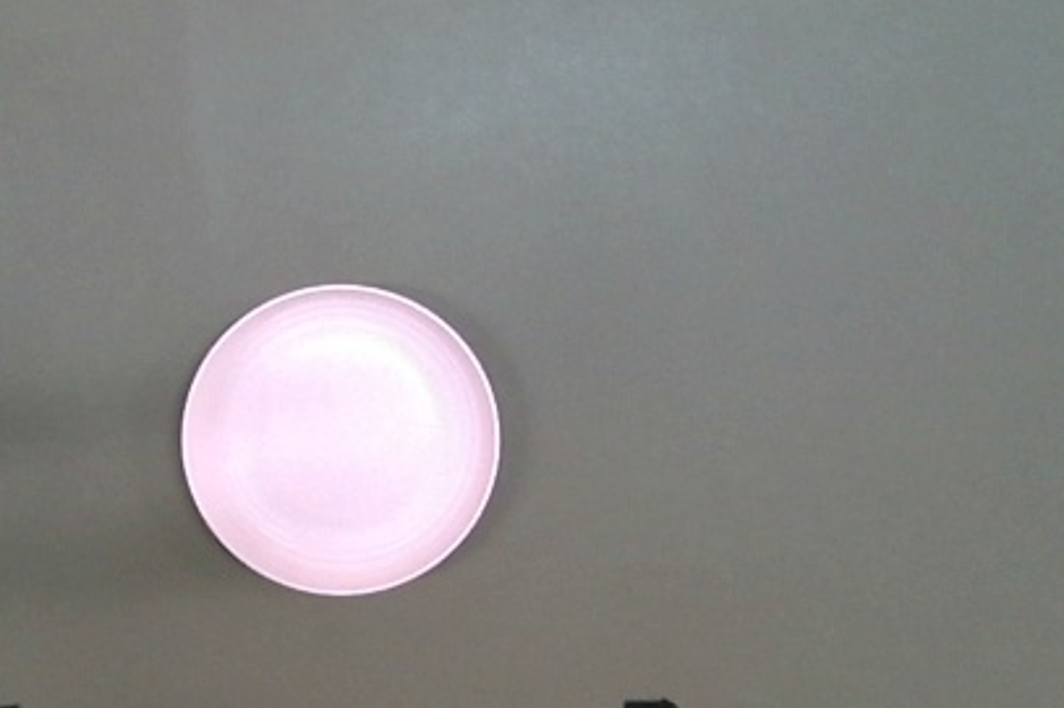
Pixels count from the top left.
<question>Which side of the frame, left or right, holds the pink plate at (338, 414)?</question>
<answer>left</answer>
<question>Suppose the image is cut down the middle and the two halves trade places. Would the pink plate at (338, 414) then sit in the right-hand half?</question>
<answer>yes</answer>
